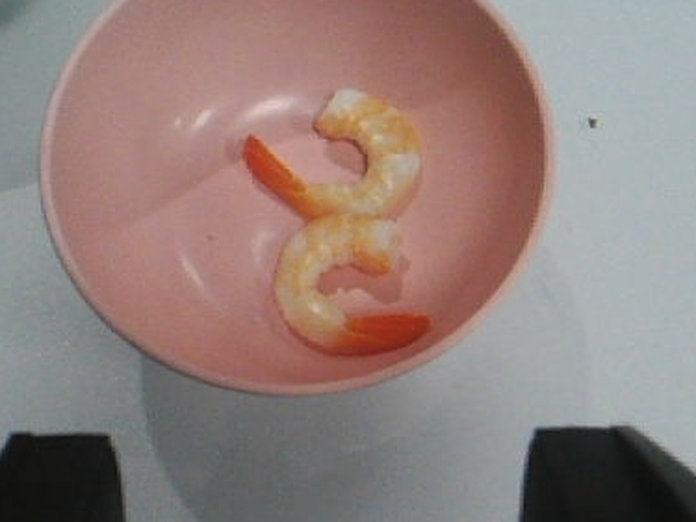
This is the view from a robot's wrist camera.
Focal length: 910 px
Seen from the camera, the surface at [429, 443] lies at a depth of 274 millimetres.
Seen from the camera, the surface at [138, 483] lies at a depth of 269 millimetres.
Seen from the camera, the surface at [12, 203] lies at a depth of 297 millimetres.
Seen from the camera, the surface at [290, 0] lies at a depth of 275 millimetres.
